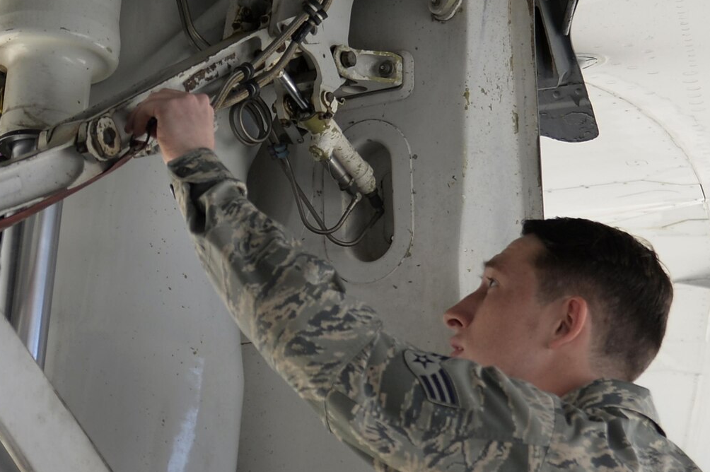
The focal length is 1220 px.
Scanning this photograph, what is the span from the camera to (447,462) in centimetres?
117

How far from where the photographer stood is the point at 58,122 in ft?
4.84

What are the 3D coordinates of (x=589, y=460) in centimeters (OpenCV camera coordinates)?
(23, 22, 122)

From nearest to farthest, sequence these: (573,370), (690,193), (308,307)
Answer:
1. (308,307)
2. (573,370)
3. (690,193)

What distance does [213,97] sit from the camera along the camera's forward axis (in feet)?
5.01

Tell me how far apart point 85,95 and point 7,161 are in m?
0.28

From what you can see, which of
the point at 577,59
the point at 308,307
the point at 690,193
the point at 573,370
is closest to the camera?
the point at 308,307

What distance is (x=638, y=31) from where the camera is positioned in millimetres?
2404

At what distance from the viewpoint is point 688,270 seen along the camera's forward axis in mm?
3583

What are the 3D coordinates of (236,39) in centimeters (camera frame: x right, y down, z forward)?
(-15, -25, 155)

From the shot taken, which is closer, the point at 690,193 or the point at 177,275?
the point at 177,275

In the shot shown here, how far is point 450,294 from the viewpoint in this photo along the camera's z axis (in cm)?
175

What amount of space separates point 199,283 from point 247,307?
0.43 meters

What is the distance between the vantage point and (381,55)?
6.04 ft

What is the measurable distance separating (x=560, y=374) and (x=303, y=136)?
593 millimetres

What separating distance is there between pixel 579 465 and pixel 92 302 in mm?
697

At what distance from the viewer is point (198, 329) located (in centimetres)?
165

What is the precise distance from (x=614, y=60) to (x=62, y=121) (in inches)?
57.4

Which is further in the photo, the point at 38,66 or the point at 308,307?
the point at 38,66

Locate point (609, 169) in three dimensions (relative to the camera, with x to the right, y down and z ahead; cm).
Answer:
(67, -18, 319)

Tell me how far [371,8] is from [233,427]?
2.29 ft

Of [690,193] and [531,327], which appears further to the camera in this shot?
[690,193]

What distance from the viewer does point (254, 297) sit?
4.09 ft
